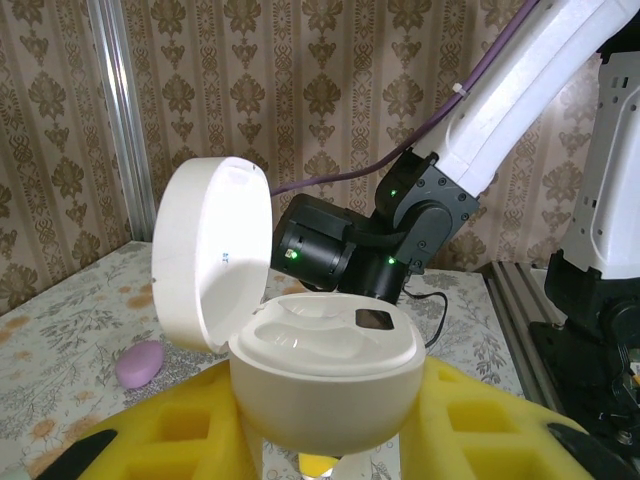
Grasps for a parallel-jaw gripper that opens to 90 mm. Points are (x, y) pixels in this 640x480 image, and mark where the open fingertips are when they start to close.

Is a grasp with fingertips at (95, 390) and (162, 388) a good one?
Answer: No

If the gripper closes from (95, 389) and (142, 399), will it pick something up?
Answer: No

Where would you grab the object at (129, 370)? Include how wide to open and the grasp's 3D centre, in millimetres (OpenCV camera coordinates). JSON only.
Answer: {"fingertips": [[117, 391], [167, 352]], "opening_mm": 73, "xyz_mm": [-207, 150, 446]}

